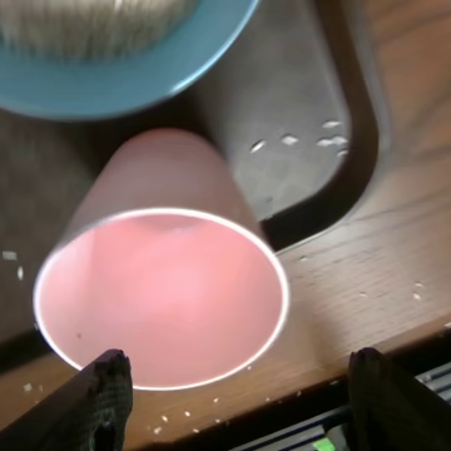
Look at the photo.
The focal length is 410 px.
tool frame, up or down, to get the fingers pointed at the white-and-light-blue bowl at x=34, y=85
up

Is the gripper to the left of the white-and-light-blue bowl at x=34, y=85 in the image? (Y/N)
N

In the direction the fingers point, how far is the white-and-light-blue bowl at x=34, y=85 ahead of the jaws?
2.4 inches

